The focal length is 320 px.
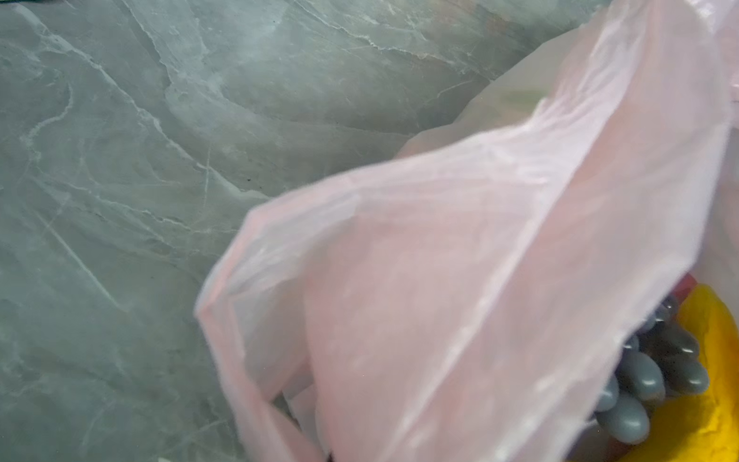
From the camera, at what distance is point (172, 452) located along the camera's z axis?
0.142 meters

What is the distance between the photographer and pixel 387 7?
0.882 ft

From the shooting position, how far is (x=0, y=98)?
0.176 meters

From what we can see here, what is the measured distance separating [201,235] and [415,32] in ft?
0.746

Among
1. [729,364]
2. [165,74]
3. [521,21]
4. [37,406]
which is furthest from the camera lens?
[521,21]

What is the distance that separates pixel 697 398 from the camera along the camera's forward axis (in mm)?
161

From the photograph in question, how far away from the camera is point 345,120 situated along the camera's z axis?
0.220m

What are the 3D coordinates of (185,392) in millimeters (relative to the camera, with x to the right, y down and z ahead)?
(-85, 70, 150)

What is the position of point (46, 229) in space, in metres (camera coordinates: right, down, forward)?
(-0.162, -0.001, 0.160)

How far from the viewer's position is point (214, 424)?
14.8cm

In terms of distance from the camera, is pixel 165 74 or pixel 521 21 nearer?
pixel 165 74

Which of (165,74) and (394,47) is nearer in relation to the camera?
(165,74)

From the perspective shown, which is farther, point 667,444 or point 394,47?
point 394,47

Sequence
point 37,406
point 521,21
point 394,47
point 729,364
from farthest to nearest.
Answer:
point 521,21, point 394,47, point 729,364, point 37,406

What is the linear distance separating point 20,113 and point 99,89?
3.9 cm

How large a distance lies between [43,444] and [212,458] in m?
0.067

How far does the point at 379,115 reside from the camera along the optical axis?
0.228 meters

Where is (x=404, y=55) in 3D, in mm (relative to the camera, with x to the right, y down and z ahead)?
(29, -134, 254)

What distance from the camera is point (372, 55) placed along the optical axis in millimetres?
246

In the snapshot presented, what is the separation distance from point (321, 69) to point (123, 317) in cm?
18.7

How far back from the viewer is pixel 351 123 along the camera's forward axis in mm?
220

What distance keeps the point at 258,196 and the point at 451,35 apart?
0.217m

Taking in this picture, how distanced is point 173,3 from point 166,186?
14.0 cm
